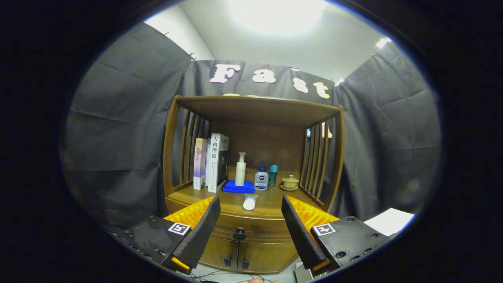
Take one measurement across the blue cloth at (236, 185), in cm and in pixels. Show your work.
Actual span: about 12.3 cm
Edges: (224, 185), (253, 187)
Span in the image = sqrt((253 - 224)^2 + (187 - 185)^2) = 29 px
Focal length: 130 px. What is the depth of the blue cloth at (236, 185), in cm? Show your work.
Distance = focal length * actual span / span in the image = 130 * 12.3 / 29 = 55.1 cm
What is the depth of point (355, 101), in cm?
95.3
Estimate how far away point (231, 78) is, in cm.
110.1
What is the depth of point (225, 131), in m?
0.701
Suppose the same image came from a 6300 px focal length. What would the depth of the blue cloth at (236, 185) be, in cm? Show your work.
Distance = focal length * actual span / span in the image = 6300 * 12.3 / 29 = 2672.1 cm
